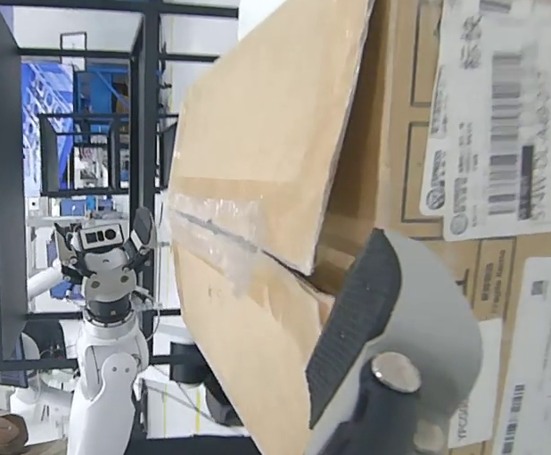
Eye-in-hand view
what is distance of the point at 550,90 to the camera
Tell me briefly. Somewhere near 172mm.
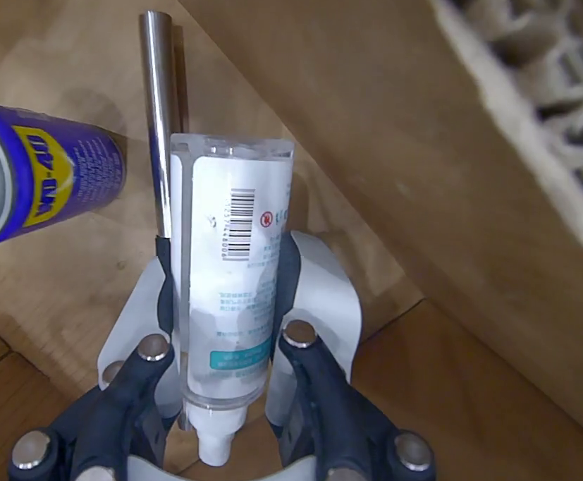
what is distance of the point at 207,34 to the camera
Tell me briefly. Somewhere near 160mm.
